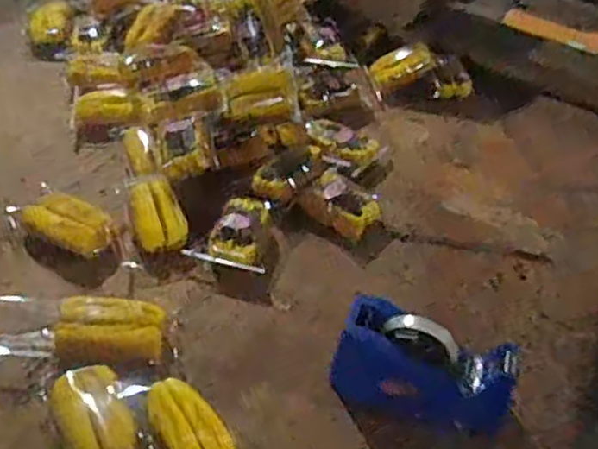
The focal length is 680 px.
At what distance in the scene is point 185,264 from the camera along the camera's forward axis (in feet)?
2.943

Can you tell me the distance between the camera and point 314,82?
115.3 centimetres

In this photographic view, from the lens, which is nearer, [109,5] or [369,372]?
[369,372]

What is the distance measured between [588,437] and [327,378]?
0.292 m

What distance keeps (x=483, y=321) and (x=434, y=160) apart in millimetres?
308

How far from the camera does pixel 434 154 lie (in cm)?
112.0

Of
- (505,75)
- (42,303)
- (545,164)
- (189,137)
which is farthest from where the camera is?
(505,75)

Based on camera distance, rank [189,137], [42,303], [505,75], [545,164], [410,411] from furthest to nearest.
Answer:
1. [505,75]
2. [545,164]
3. [189,137]
4. [42,303]
5. [410,411]

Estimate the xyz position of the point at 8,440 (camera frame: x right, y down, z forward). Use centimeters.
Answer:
(-31.8, 23.7, 74.7)

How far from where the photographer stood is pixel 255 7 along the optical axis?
1116mm

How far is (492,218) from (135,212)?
51.2cm

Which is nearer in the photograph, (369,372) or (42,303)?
(369,372)

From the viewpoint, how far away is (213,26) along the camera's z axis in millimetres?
1186

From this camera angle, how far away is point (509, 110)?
1.174 meters

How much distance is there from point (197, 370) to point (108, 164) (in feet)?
1.270

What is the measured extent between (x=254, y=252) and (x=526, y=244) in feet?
1.254

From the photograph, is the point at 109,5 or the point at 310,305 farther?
the point at 109,5

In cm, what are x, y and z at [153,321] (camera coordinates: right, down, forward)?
(-17.1, 11.4, 79.8)

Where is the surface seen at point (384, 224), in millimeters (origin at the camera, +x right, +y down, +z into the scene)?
(121, -1, 968)

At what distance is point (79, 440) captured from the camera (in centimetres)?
70.1

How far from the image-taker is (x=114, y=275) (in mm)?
878

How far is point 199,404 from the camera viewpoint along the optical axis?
2.409 ft

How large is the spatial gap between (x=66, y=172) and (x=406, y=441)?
625 mm
